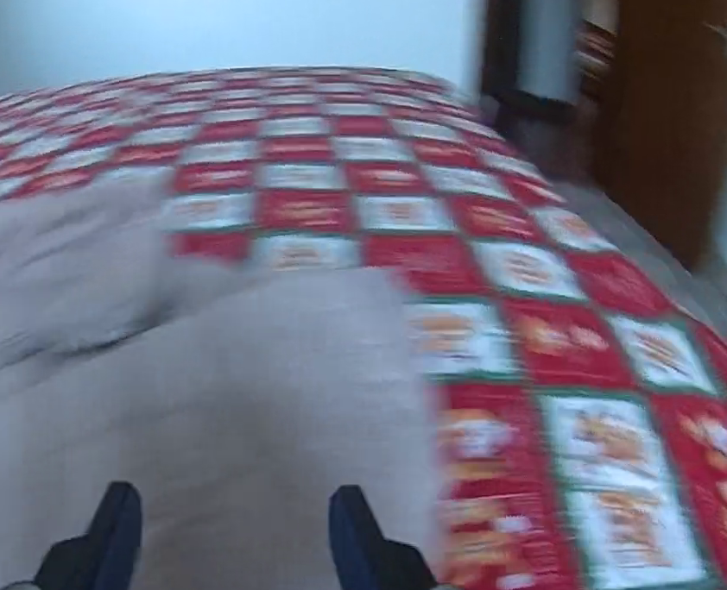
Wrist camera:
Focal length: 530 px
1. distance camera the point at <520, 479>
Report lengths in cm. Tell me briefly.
The camera is 25.2 centimetres from the point at <520, 479>.
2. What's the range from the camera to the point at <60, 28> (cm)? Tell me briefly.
I'd say 172.5 centimetres.
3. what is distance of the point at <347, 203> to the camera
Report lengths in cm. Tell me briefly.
Somewhere near 51.0 centimetres.
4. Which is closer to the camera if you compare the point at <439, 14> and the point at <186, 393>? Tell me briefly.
Closer: the point at <186, 393>
